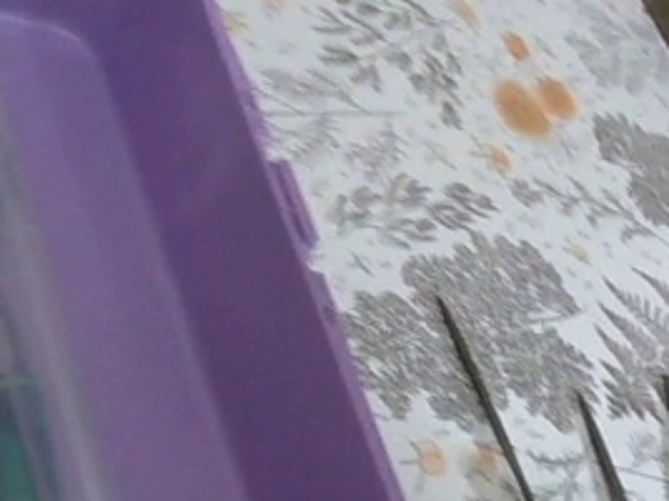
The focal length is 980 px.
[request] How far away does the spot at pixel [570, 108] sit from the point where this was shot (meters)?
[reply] About 0.591 m
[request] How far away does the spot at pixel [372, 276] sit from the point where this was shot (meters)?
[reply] About 0.424 m
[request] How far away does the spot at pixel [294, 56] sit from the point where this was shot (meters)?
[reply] About 0.478 m
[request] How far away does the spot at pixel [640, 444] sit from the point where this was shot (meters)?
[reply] About 0.457 m
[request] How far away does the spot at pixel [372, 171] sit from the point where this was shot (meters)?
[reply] About 0.462 m
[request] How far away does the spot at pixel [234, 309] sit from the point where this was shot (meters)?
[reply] About 0.328 m
